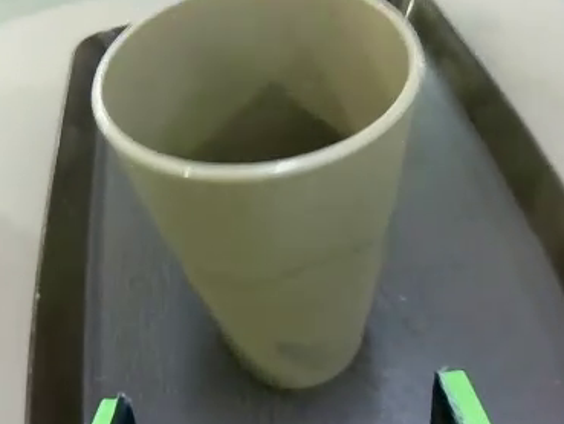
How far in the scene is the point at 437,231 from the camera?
0.988 feet

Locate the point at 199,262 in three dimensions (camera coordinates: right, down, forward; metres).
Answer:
(-0.023, 0.014, 0.157)

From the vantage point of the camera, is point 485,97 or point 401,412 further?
point 485,97

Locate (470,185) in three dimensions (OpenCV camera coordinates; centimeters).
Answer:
(11.2, -1.5, 32.0)

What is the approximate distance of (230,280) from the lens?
0.163 m

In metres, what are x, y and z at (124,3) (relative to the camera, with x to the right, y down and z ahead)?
(-0.151, -0.201, 0.499)

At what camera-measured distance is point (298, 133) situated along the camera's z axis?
19.9cm

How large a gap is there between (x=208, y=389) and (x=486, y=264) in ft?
0.519

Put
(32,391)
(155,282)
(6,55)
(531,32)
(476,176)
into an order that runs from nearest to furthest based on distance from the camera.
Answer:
1. (32,391)
2. (155,282)
3. (476,176)
4. (531,32)
5. (6,55)

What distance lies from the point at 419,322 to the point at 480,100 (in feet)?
0.534

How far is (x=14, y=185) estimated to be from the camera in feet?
1.159

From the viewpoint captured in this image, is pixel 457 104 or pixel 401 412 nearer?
pixel 401 412

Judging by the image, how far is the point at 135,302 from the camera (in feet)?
0.938

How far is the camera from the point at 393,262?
0.952 ft

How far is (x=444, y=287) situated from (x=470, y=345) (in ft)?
0.116

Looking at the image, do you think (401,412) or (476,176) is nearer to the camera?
(401,412)

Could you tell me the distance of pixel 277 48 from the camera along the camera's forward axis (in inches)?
7.09

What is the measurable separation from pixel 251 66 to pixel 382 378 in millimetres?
155

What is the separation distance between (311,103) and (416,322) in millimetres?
133

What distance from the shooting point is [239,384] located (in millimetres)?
253

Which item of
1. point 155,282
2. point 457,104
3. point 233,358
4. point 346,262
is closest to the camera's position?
point 346,262

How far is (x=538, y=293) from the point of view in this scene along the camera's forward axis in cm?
27.2

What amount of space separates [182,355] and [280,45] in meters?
0.159
